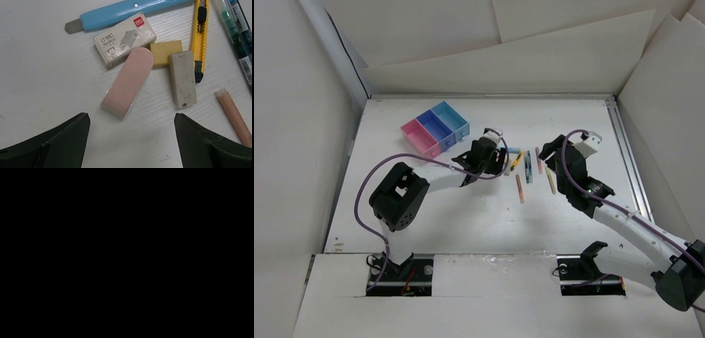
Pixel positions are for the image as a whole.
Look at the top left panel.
- gripper tip distance to the white cardboard staple box at pixel (124, 39): 3.1 in
- the flat pink round-ended rubber eraser at pixel (128, 81) forward separation from the fingertips along the gripper's pointing direction: 1.2 in
